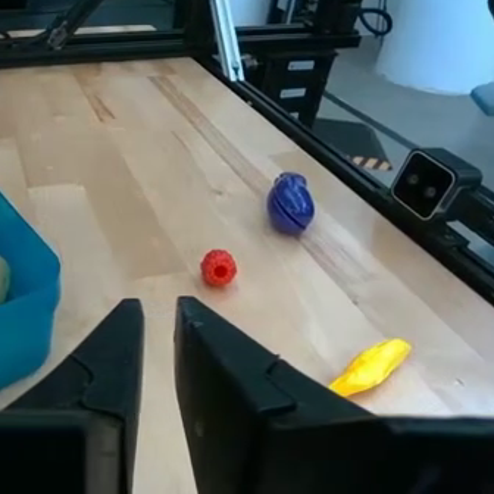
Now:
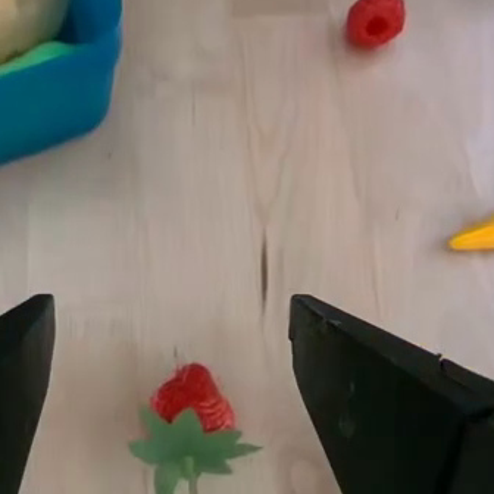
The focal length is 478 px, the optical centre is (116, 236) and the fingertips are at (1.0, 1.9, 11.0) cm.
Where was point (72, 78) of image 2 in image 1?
[21, 319]
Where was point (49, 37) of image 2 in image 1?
[0, 301]
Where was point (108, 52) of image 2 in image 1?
[50, 298]
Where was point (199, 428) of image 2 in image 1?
out of view
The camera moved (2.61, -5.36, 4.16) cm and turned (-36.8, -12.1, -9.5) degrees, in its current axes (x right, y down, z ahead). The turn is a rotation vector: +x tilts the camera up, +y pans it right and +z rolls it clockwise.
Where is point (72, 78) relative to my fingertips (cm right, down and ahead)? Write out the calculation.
Same point in image 1: (21, 319)
Lens distortion: small
Without the rotation = (21, 319) rotated by (36.8, 12.1, 9.5) degrees = (136, -15)
Parallax in y = -15 - 78 = -93 px
Pixels from centre = -15 - 236 = -251 px
Depth = (focal length * move down - pixels from centre * move ahead) / parallax = (478 * (-5.36) - (-251) * 4.16) / (-93) = (-2562.08 - (-1044.16)) / (-93) = -1517.92 / (-93) = 16.3 cm
Right of the camera = (x - centre x) * depth / focal length = (72 - 116) * 16.3 / 478 = -1.5 cm
Down from the camera = (y - centre y) * depth / focal length = (78 - 236) * 16.3 / 478 = -5.4 cm
Offset = (right, down, depth) - fingertips = (-1.5, -5.4, 16.3) - (1.0, 1.9, 11.0) = (-2.5, -7.3, 5.3) cm
Between the fingers? no
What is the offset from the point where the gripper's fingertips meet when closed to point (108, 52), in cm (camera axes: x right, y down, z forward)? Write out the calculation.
Same point in image 1: (50, 298)
Lens distortion: small
Without the rotation = (50, 298) rotated by (36.8, 12.1, 9.5) degrees = (171, -37)
Parallax in y = -37 - 52 = -89 px
Pixels from centre = -37 - 236 = -273 px
Depth = (focal length * move down - pixels from centre * move ahead) / parallax = (478 * (-5.36) - (-273) * 4.16) / (-89) = (-2562.08 - (-1135.68)) / (-89) = -1426.4 / (-89) = 16.0 cm
Right of the camera = (x - centre x) * depth / focal length = (108 - 116) * 16.0 / 478 = -0.3 cm
Down from the camera = (y - centre y) * depth / focal length = (52 - 236) * 16.0 / 478 = -6.2 cm
Offset = (right, down, depth) - fingertips = (-0.3, -6.2, 16.0) - (1.0, 1.9, 11.0) = (-1.3, -8.1, 5.0) cm
Between the fingers? no
